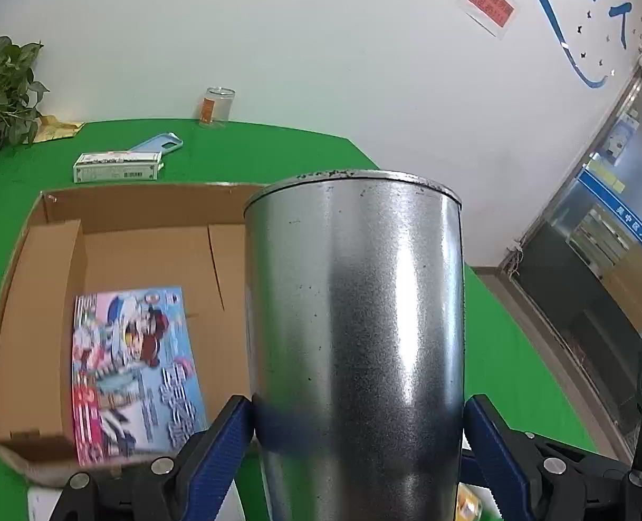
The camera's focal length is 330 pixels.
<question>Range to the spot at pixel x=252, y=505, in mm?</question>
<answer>229 millimeters</answer>
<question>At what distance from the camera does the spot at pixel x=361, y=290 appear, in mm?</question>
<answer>88 millimeters</answer>
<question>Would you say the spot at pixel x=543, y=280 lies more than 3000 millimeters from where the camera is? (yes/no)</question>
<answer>No</answer>
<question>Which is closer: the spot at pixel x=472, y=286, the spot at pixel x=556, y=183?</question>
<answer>The spot at pixel x=472, y=286</answer>
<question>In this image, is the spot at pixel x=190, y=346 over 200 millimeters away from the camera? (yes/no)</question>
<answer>Yes</answer>
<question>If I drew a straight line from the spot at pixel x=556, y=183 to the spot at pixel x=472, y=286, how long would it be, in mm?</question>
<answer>1995 millimeters</answer>
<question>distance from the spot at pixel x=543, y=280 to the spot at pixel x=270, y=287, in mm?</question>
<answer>2821 millimeters</answer>
